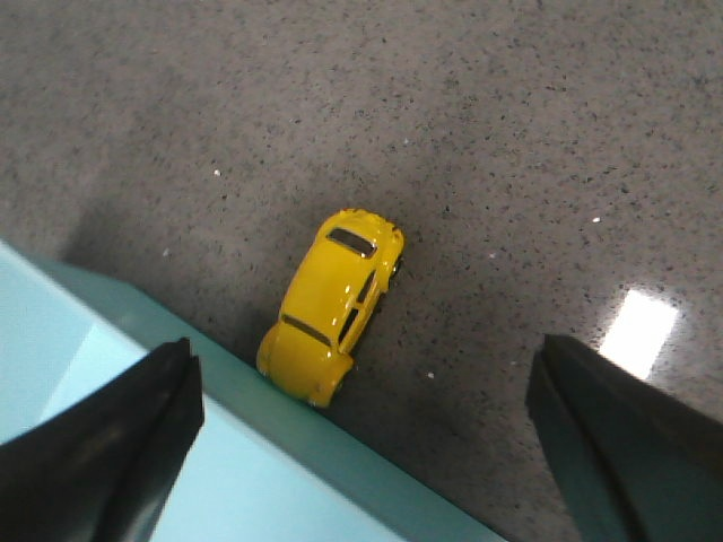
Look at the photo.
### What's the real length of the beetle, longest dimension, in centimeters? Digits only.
10.6

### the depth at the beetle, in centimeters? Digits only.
27.4

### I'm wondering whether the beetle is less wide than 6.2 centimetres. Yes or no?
yes

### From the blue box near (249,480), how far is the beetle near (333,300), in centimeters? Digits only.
11.5

